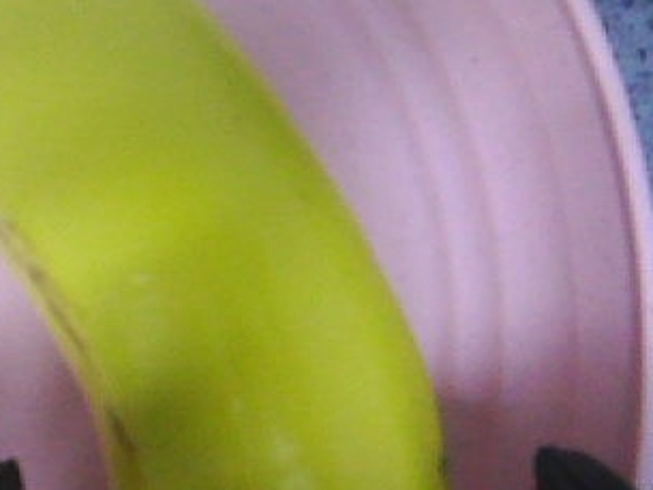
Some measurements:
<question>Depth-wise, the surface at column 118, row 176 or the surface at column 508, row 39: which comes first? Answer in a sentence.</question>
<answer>The surface at column 118, row 176 sits closer.</answer>
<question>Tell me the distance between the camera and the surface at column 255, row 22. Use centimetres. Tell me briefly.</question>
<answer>Somewhere near 15.1 cm.</answer>
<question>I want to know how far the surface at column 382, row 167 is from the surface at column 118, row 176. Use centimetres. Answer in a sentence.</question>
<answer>My estimate is 5.4 cm.</answer>
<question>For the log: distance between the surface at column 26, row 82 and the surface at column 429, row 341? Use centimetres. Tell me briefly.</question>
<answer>approx 6.6 cm</answer>
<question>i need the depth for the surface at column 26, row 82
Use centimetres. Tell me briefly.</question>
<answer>Looks like 10.3 cm.</answer>
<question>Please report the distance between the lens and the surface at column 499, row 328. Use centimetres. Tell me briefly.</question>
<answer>Depth: 14.1 cm.</answer>
